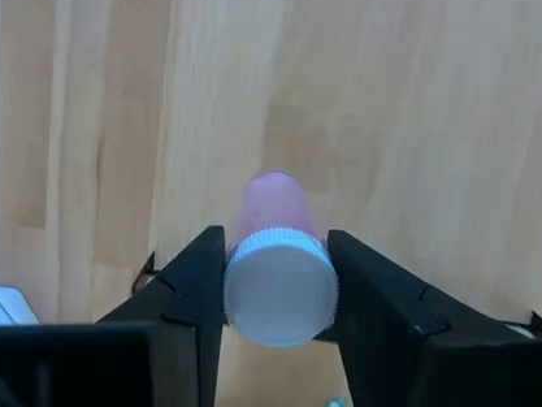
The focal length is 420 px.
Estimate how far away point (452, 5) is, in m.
0.192
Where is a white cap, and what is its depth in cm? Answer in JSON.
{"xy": [280, 278], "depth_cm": 9.0}
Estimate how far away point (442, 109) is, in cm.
20.0
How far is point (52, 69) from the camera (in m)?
0.349
